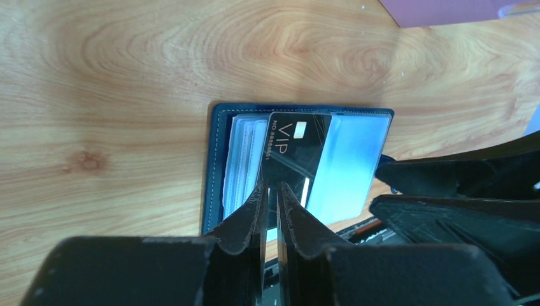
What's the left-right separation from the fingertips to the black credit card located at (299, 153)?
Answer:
right: 1.8 centimetres
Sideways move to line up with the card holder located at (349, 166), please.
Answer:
right: 6.1 centimetres
